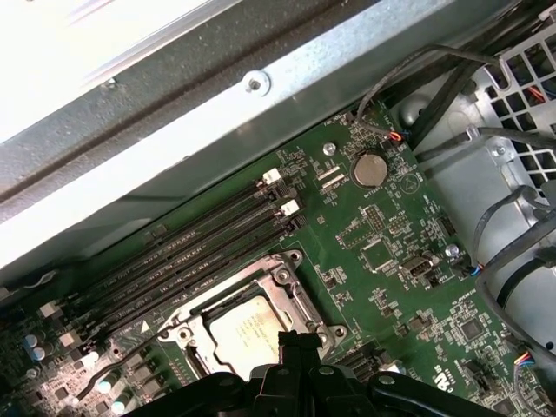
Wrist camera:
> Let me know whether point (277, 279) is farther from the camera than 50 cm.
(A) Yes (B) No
(B)
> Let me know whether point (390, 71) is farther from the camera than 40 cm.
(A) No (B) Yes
(A)
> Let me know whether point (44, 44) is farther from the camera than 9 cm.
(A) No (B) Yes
(B)
